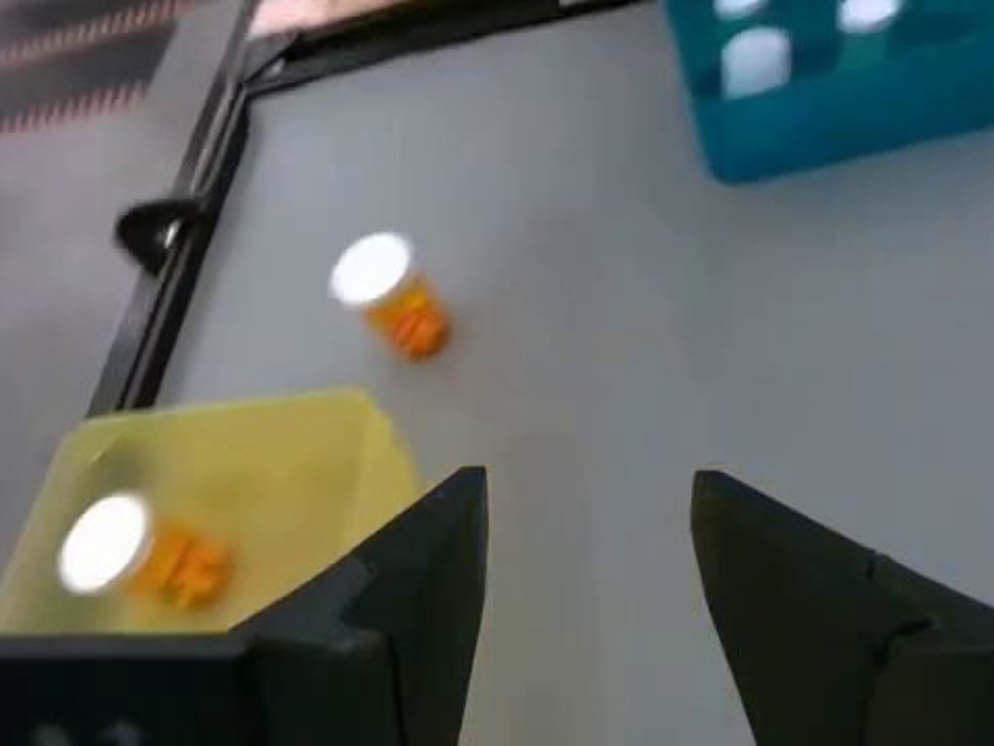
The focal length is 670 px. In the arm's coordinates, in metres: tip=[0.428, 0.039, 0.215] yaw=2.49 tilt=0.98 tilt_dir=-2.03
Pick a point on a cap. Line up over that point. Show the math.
Cap: at (104, 548)
Where the gripper would land: (702, 707)
Offset right in the image ~ -0.272 m
Offset up in the image ~ 0.071 m
Image right, in the arm's axes = (cos(yaw), sin(yaw)) = (cos(2.49), sin(2.49)) = (-0.795, 0.606)
Image up, in the arm's axes = (-sin(yaw), cos(yaw)) = (-0.606, -0.795)
Move = offset right * image right + offset up * image up = -0.272 * (-0.795, 0.606) + 0.071 * (-0.606, -0.795) = (0.173, -0.221) m
Target = tip + move = (0.428, 0.039) + (0.173, -0.221) = (0.601, -0.182) m
Length of the move = sqrt(0.173**2 + (-0.221)**2) = 0.281 m
Lined up to begin with (within 0.02 m)? 0.281 >= 0.02, so no
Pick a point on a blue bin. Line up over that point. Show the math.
Blue bin: at (947, 85)
Where the gripper would land: (702, 707)
Offset right in the image ~ 0.170 m
Offset up in the image ~ 0.275 m
Image right, in the arm's axes = (cos(yaw), sin(yaw)) = (cos(2.49), sin(2.49)) = (-0.795, 0.606)
Image up, in the arm's axes = (-sin(yaw), cos(yaw)) = (-0.606, -0.795)
Move = offset right * image right + offset up * image up = 0.170 * (-0.795, 0.606) + 0.275 * (-0.606, -0.795) = (-0.302, -0.116) m
Target = tip + move = (0.428, 0.039) + (-0.302, -0.116) = (0.126, -0.077) m
Length of the move = sqrt((-0.302)**2 + (-0.116)**2) = 0.324 m
Lined up to begin with (within 0.02 m)? 0.324 >= 0.02, so no
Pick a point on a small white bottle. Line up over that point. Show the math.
Small white bottle: at (754, 54)
Where the gripper would land: (702, 707)
Offset right in the image ~ 0.078 m
Offset up in the image ~ 0.296 m
Image right, in the arm's axes = (cos(yaw), sin(yaw)) = (cos(2.49), sin(2.49)) = (-0.795, 0.606)
Image up, in the arm's axes = (-sin(yaw), cos(yaw)) = (-0.606, -0.795)
Move = offset right * image right + offset up * image up = 0.078 * (-0.795, 0.606) + 0.296 * (-0.606, -0.795) = (-0.241, -0.188) m
Target = tip + move = (0.428, 0.039) + (-0.241, -0.188) = (0.187, -0.149) m
Length of the move = sqrt((-0.241)**2 + (-0.188)**2) = 0.306 m
Lined up to begin with (within 0.02 m)? 0.306 >= 0.02, so no
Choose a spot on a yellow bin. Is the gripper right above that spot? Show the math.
Yellow bin: at (280, 473)
Where the gripper would land: (702, 707)
Offset right in the image ~ -0.227 m
Offset up in the image ~ 0.134 m
Image right, in the arm's axes = (cos(yaw), sin(yaw)) = (cos(2.49), sin(2.49)) = (-0.795, 0.606)
Image up, in the arm's axes = (-sin(yaw), cos(yaw)) = (-0.606, -0.795)
Move = offset right * image right + offset up * image up = -0.227 * (-0.795, 0.606) + 0.134 * (-0.606, -0.795) = (0.099, -0.244) m
Target = tip + move = (0.428, 0.039) + (0.099, -0.244) = (0.527, -0.205) m
Length of the move = sqrt(0.099**2 + (-0.244)**2) = 0.263 m
Lined up (within 0.02 m)? 0.263 >= 0.02, so no
